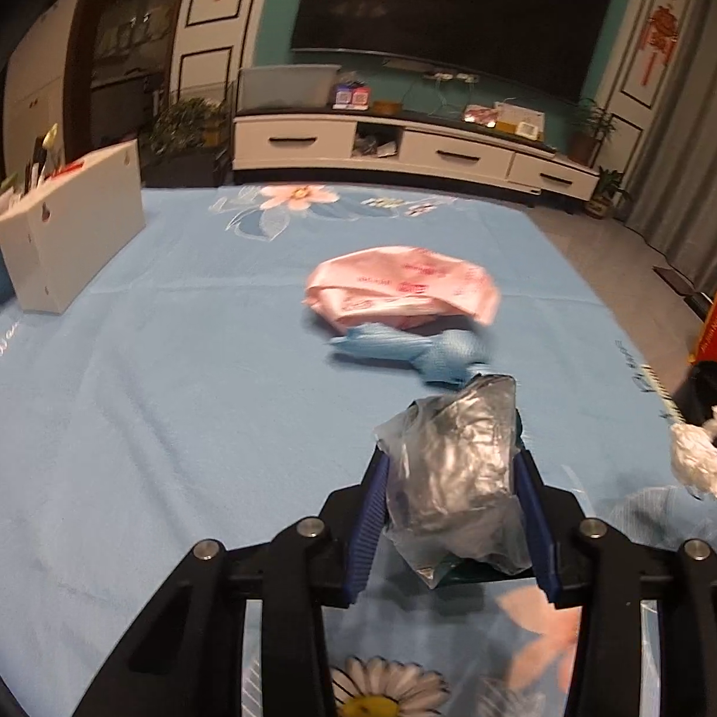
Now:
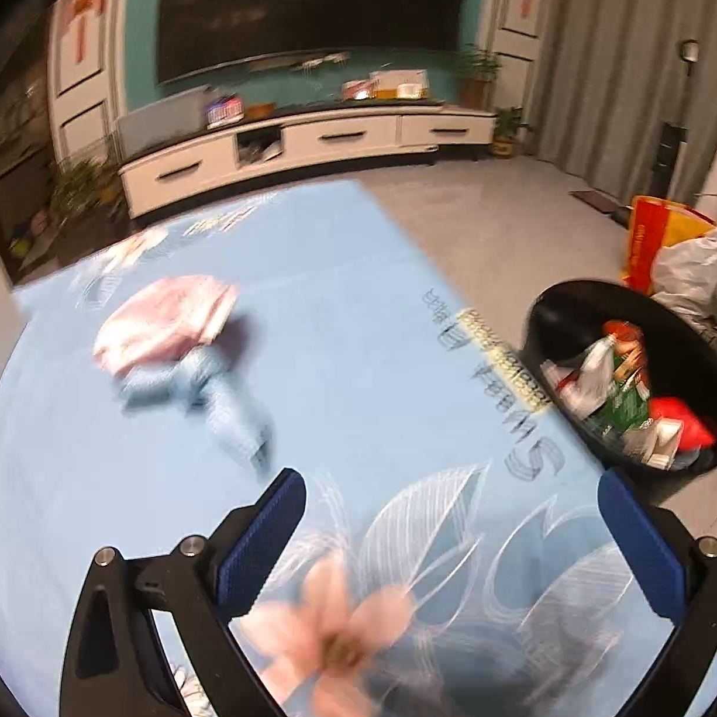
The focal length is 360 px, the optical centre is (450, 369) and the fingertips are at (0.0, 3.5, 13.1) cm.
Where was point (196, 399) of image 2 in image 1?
[453, 377]
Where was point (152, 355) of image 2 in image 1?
[390, 316]
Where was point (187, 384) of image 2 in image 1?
[454, 361]
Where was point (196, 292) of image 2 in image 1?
[465, 274]
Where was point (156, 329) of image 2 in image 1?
[394, 292]
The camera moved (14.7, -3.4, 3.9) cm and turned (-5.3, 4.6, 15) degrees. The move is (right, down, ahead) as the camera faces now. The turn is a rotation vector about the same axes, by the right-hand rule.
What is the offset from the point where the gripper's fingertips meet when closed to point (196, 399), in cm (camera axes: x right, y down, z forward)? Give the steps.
In image 1: (453, 377)
Lens distortion: too large to triangulate
Estimated depth ≈ 19.3 cm
Right of the camera ≈ -16.7 cm
Down from the camera ≈ 1.9 cm
Offset = (right, down, depth) − fingertips = (-16.7, 1.9, 19.3) − (0.0, 3.5, 13.1) = (-16.7, -1.6, 6.2) cm
Would the fingertips close on that exact spot? no
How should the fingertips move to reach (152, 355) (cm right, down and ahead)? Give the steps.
In image 1: (390, 316)
Lens distortion: too large to triangulate
Estimated depth ≈ 19.3 cm
Right of the camera ≈ -21.6 cm
Down from the camera ≈ -1.0 cm
Offset = (right, down, depth) − fingertips = (-21.6, -1.0, 19.3) − (0.0, 3.5, 13.1) = (-21.6, -4.5, 6.2) cm
Would the fingertips close on that exact spot? no
